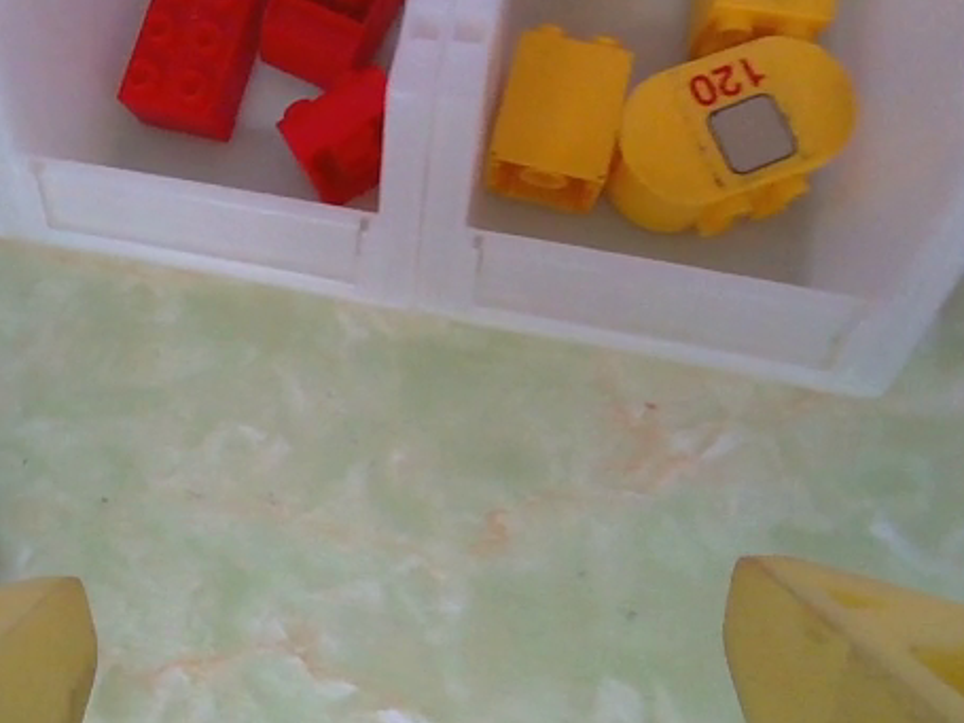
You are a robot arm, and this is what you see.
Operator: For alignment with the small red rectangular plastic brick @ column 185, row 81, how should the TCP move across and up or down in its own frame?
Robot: Left: 63 mm, up: 24 mm
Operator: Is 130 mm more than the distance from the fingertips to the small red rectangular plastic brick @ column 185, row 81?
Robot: No
